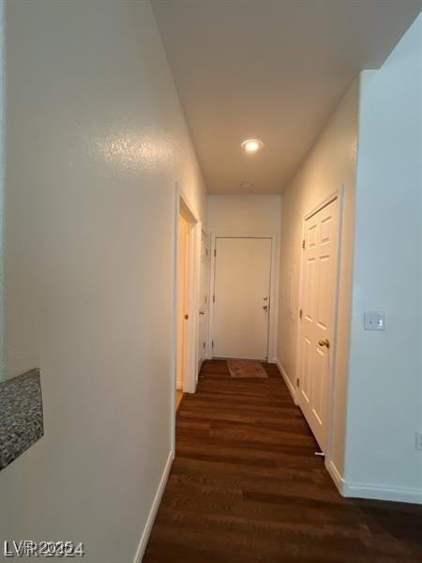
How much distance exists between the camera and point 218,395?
9.57 feet

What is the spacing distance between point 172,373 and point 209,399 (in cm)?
118

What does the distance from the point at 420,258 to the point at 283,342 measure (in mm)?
2317

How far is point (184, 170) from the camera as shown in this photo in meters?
2.10

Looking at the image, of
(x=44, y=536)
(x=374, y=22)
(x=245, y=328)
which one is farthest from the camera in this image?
(x=245, y=328)

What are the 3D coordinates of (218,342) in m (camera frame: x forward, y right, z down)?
(4.17, 0.11, 0.96)

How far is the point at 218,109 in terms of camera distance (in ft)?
6.48

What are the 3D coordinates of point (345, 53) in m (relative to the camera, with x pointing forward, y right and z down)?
(1.44, 0.74, -1.25)

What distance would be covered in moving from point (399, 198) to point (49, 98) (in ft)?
5.79

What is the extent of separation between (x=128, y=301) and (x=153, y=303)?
33 centimetres

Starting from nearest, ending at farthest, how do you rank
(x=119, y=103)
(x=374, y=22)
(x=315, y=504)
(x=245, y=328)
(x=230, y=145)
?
(x=119, y=103) → (x=374, y=22) → (x=315, y=504) → (x=230, y=145) → (x=245, y=328)

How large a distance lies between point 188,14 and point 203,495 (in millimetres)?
2605

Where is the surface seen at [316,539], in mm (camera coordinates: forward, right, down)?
(1359, 547, 1334)

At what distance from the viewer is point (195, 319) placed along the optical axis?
2984mm

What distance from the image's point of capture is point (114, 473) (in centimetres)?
95

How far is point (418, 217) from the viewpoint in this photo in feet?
5.05

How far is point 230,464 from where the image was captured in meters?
1.87

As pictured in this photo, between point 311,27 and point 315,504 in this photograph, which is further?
point 315,504

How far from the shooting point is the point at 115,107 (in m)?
0.88

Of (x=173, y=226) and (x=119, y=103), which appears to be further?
(x=173, y=226)

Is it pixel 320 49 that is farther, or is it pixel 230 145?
pixel 230 145

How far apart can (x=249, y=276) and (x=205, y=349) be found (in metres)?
1.34

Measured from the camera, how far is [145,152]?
3.87 feet
